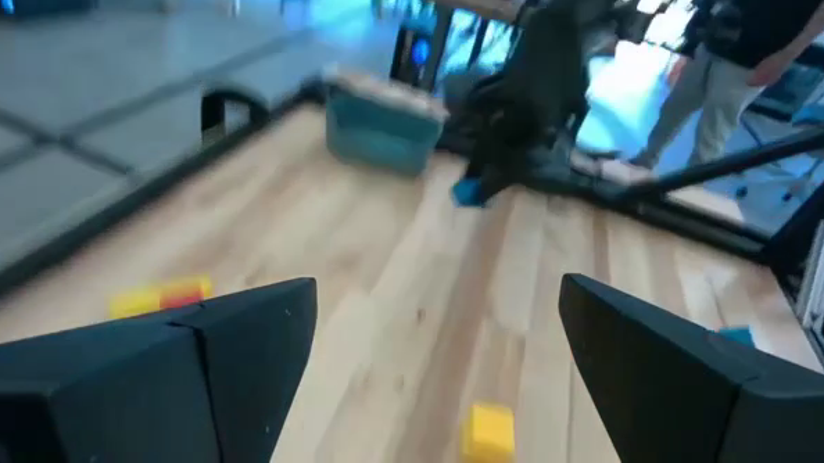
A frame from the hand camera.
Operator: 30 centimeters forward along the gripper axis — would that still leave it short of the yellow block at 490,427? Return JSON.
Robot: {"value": false}
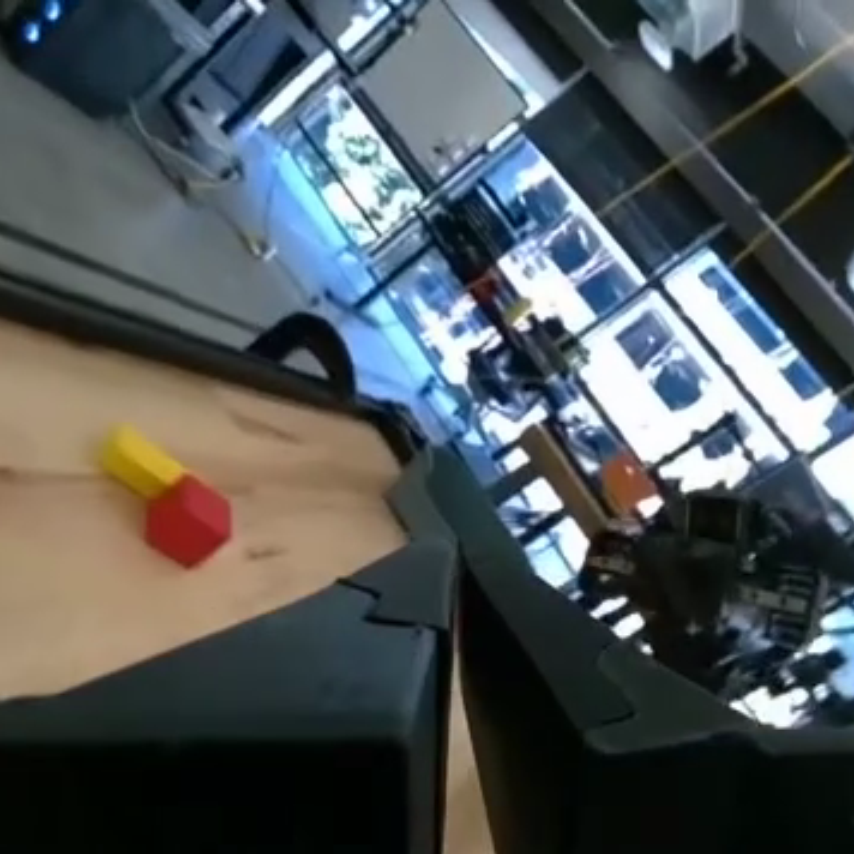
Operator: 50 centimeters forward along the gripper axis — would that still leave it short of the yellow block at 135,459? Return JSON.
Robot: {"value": false}
